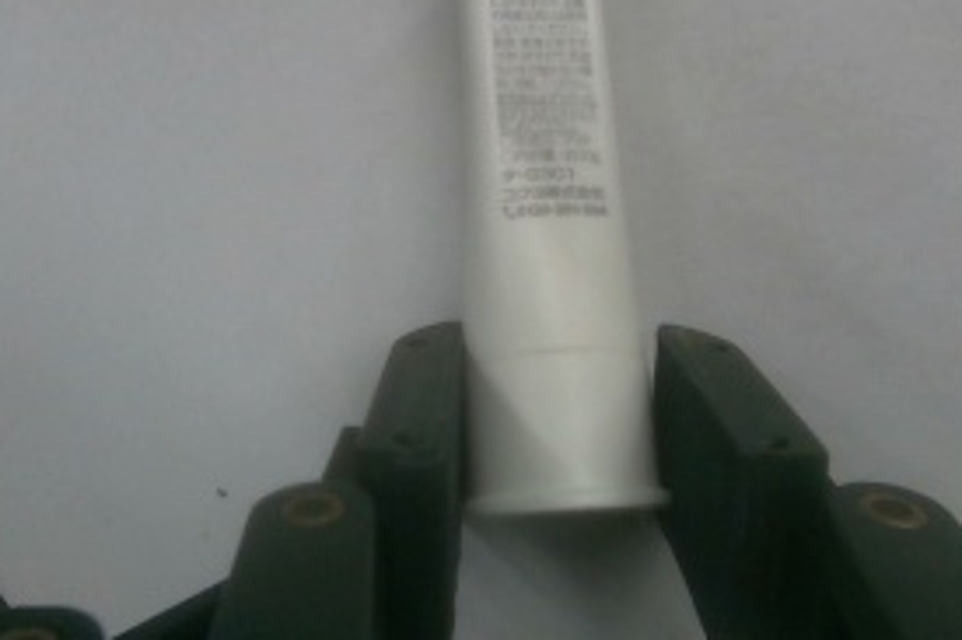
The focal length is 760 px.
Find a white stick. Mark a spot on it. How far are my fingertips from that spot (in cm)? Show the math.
Where the fingertips would meet: pixel (551, 391), depth ≈ 11.2 cm
White stick: pixel (540, 176), depth ≈ 8.7 cm
Forward = object depth − fingertip depth = 8.7 − 11.2 = -2.5 cm
Right of the fingertips ≈ -0.3 cm
Down from the fingertips ≈ -2.6 cm
Straight-line distance = √(forward² + right² + down²) = √((-2.5)² + (-0.3)² + (-2.6)²) = 3.6 cm
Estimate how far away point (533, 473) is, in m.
0.078
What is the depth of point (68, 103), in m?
0.123
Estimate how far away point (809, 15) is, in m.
0.128
